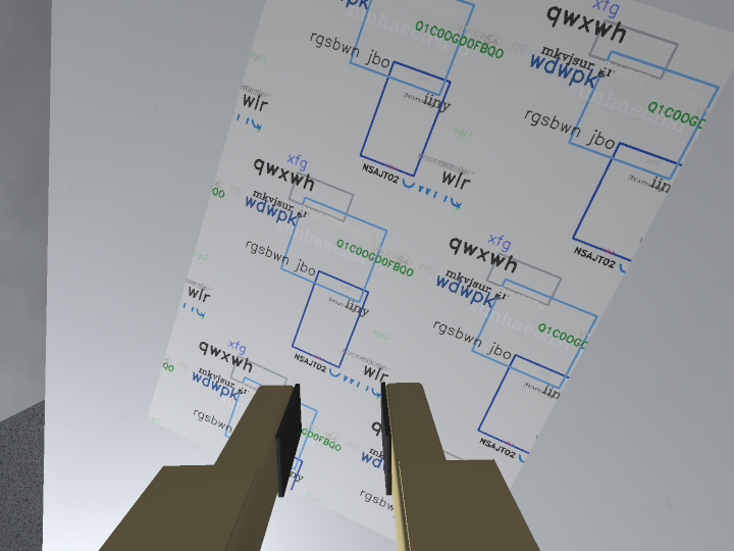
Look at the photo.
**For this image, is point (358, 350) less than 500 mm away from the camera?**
Yep.

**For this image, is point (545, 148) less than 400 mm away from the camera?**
Yep.

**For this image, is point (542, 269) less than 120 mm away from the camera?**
Nope.

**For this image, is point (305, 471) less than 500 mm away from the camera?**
Yep.

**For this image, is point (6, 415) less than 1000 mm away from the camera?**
Yep.

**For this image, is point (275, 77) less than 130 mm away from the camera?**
Nope.

